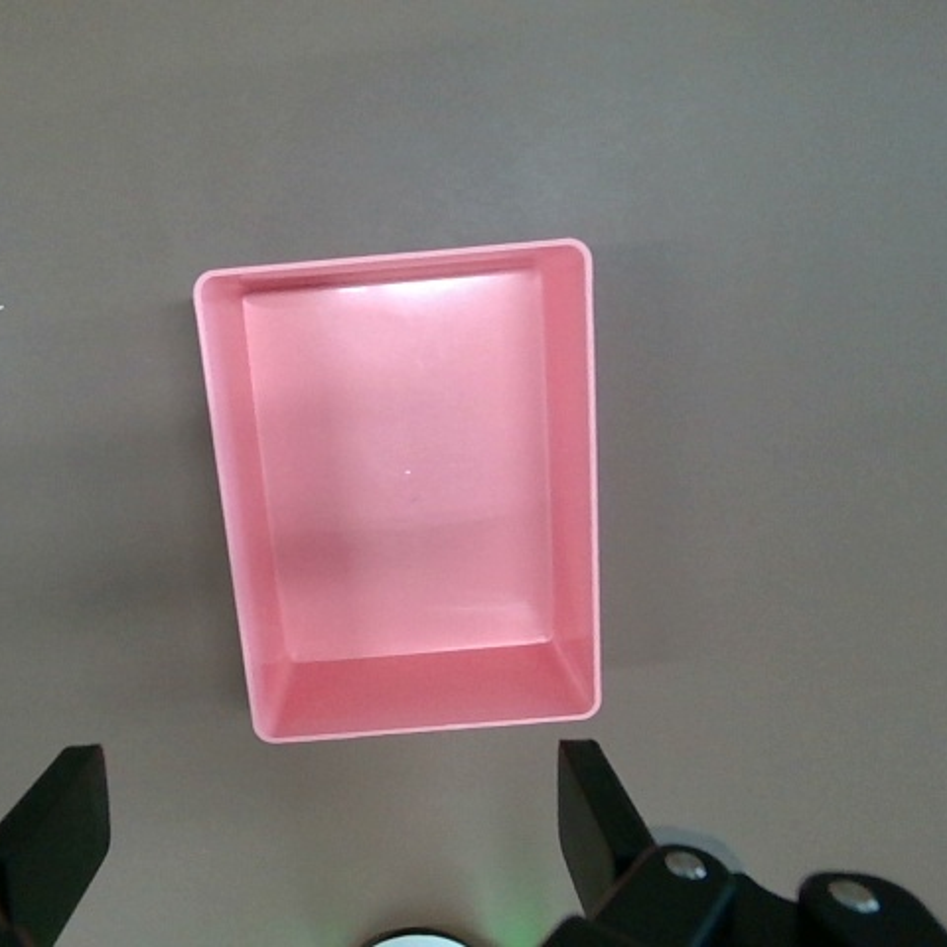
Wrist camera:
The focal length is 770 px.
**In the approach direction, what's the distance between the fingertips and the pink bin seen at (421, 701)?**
~37.9 cm

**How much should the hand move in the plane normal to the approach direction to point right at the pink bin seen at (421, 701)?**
4.2 cm to the right and 14.9 cm down

